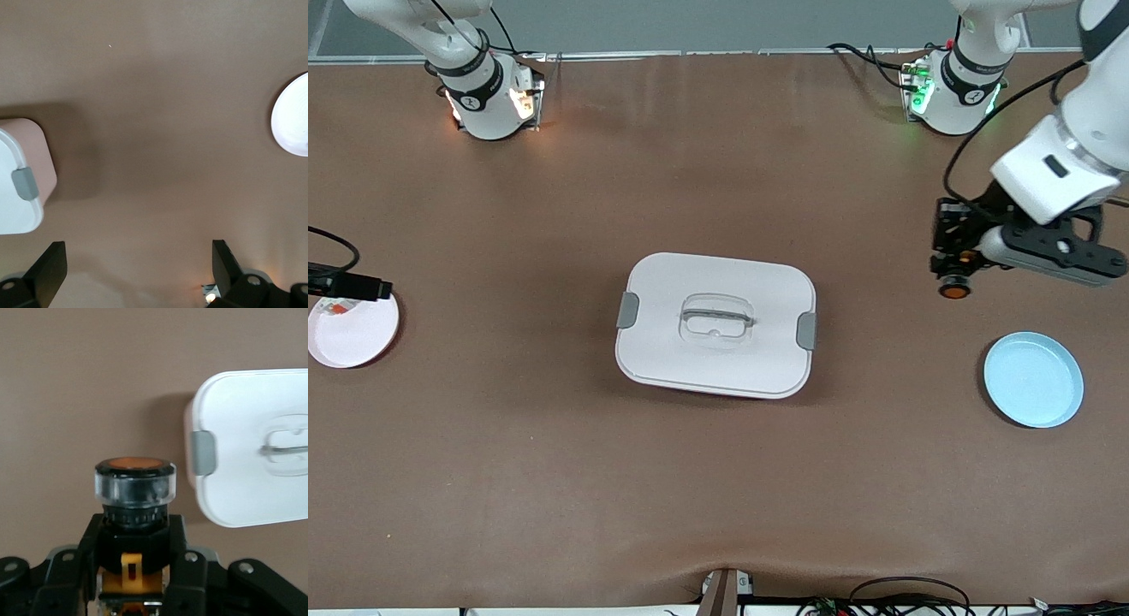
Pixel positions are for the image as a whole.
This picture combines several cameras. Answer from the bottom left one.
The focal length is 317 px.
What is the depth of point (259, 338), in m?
0.640
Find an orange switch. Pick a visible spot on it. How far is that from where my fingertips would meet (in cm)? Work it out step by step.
Where the fingertips would meet: at (136, 543), depth ≈ 16.4 cm
Orange switch: at (134, 494), depth ≈ 12.5 cm
Forward = object depth − fingertip depth = 12.5 − 16.4 = -3.9 cm
Right of the fingertips ≈ 0.2 cm
Down from the fingertips ≈ -3.4 cm
Straight-line distance = √(forward² + right² + down²) = √((-3.9)² + 0.2² + (-3.4)²) = 5.2 cm
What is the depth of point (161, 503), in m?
0.130
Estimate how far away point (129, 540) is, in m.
0.126
